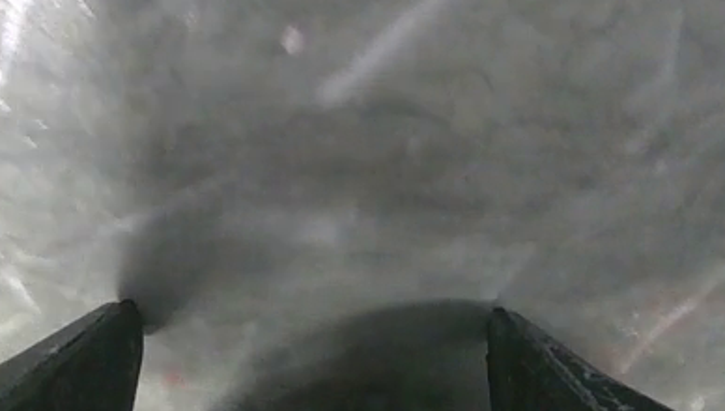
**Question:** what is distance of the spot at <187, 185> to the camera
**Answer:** 5.2 in

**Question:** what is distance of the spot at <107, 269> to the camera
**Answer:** 5.7 in

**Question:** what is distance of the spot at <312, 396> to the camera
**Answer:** 6.6 in

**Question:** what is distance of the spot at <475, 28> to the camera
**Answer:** 4.5 in

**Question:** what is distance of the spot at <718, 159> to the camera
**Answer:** 5.1 in

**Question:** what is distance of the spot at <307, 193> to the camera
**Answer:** 5.2 in

